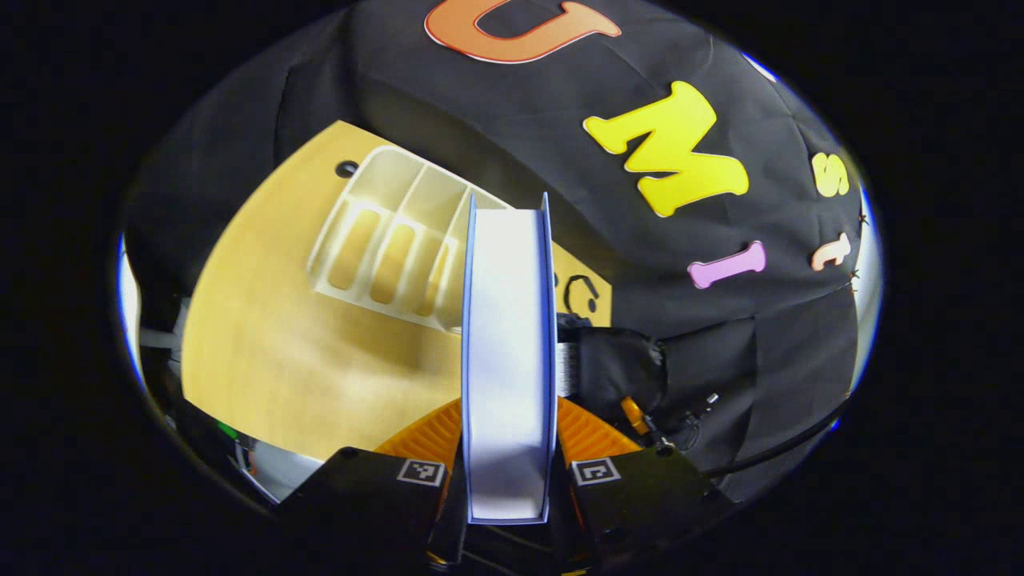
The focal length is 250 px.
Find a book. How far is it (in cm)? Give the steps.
Pixel: (508, 352)
Edge pixels: (462, 361), (555, 361)
Span in pixels = 555 - 462 = 93 px
Actual span: about 4.4 cm
Depth = focal length * actual span / span in pixels = 250 * 4.4 / 93 = 11.8 cm
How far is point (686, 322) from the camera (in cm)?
76.3
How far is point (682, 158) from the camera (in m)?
0.34
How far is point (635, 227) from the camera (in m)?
0.59
